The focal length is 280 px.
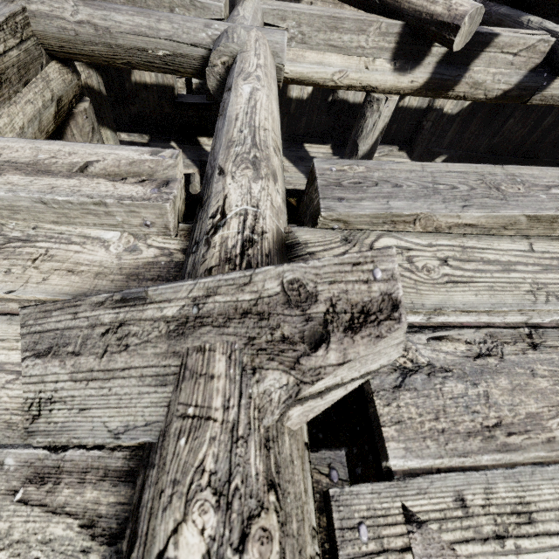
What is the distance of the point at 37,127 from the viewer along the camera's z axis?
2412 millimetres

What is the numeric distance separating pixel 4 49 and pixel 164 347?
2.94 metres

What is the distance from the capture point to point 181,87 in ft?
44.2

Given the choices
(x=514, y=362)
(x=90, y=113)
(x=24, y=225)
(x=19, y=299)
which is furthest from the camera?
(x=90, y=113)

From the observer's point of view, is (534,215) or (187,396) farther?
(534,215)

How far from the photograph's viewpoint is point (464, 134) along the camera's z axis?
7.59 m

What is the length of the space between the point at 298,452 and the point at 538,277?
3.86 ft

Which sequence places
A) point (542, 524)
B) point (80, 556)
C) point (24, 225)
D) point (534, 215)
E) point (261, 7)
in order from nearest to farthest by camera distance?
point (80, 556)
point (542, 524)
point (24, 225)
point (534, 215)
point (261, 7)

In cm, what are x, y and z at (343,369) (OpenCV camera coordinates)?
(14, 19, 60)

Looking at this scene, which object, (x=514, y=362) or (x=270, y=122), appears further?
(x=270, y=122)

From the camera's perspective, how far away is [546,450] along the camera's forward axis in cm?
74

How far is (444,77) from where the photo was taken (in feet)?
13.8

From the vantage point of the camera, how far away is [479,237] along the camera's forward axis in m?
1.23

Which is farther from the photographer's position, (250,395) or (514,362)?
(514,362)

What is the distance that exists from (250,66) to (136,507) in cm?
229

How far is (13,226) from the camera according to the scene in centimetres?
108

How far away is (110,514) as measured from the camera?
630 mm

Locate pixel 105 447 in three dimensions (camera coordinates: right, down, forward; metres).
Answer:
(-0.43, 0.42, 0.70)

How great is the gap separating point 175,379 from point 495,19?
26.1ft

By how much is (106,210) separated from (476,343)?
1391 mm

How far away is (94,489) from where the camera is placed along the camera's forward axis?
65cm

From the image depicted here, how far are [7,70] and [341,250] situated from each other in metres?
2.95

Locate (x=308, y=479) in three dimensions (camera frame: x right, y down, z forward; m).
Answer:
(0.07, 0.46, 0.64)
